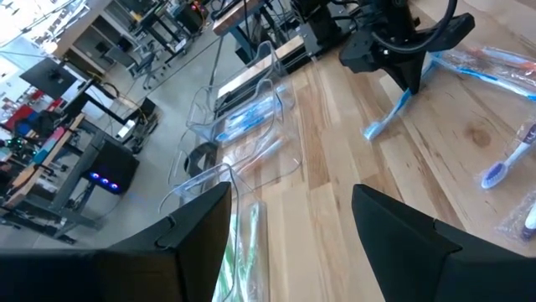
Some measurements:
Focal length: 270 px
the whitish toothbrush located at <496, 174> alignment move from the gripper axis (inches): 9 right / 3 down
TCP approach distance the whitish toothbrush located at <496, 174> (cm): 17
